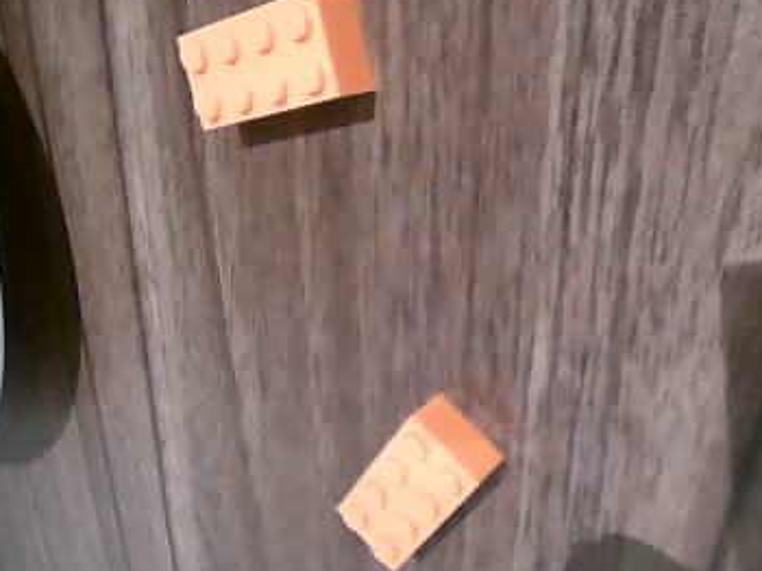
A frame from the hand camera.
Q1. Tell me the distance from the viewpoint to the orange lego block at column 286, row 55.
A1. Approximately 121 millimeters.

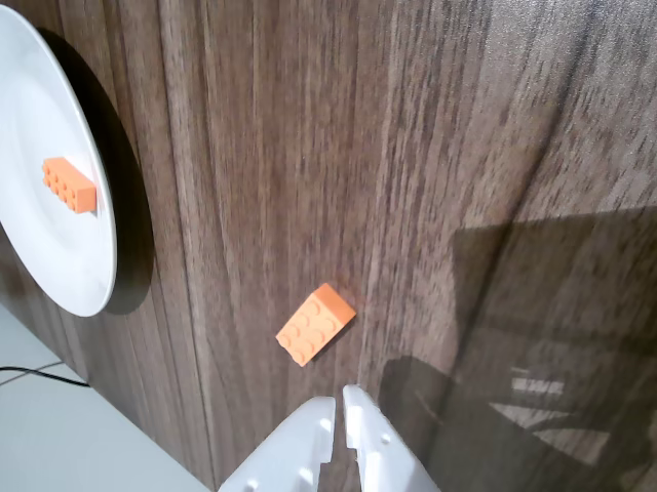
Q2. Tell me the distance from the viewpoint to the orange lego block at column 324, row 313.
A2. Approximately 128 millimeters.

